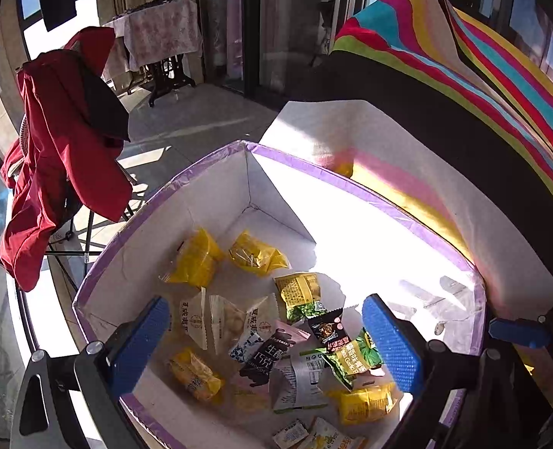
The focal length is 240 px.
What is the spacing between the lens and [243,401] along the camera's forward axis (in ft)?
0.604

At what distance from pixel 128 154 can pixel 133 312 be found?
120.0 cm

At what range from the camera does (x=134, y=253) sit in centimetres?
19.4

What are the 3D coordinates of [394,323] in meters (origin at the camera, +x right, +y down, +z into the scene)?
(0.049, 0.040, 0.082)

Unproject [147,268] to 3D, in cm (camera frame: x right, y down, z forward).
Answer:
(-13.3, 4.5, 21.5)

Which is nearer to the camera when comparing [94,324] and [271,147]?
[94,324]

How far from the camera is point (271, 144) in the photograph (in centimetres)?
24.1

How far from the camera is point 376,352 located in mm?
205

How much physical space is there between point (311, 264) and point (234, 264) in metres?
0.096

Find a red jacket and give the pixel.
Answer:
(64, 152)

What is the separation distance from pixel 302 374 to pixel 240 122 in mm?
1278

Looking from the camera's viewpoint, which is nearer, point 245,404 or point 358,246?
point 245,404

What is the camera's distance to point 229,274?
10.60 inches

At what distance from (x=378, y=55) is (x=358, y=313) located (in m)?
0.267

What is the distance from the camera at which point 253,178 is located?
11.29 inches

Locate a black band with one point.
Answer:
(407, 101)

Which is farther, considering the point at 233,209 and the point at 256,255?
the point at 233,209

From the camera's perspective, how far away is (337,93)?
15.5 cm

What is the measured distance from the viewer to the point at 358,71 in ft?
0.419
